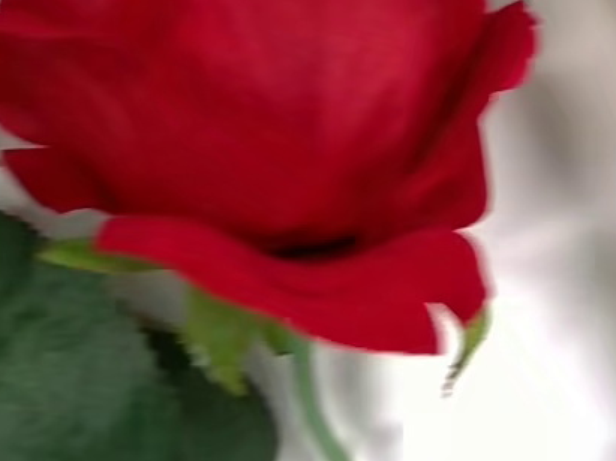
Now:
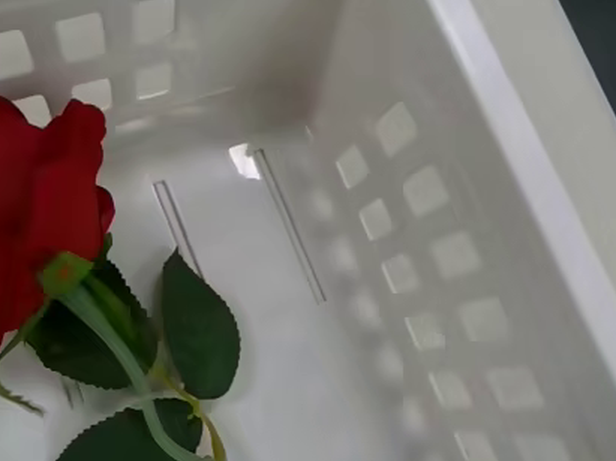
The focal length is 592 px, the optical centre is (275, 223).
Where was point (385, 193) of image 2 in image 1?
out of view
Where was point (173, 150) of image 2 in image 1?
out of view
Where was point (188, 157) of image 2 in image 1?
out of view
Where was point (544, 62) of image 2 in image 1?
out of view
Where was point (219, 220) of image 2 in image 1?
out of view
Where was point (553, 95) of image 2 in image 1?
out of view
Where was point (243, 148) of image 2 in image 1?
out of view
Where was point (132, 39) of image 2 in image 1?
out of view
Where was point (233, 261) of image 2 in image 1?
out of view
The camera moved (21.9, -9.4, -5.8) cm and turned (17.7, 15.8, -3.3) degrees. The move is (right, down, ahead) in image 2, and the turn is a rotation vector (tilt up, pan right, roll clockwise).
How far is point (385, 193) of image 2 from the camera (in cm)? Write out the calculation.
In image 1: out of view, so can't triangulate
Estimated depth ≈ 23.5 cm
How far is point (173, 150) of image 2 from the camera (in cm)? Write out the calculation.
In image 1: out of view, so can't triangulate
Estimated depth ≈ 26.1 cm
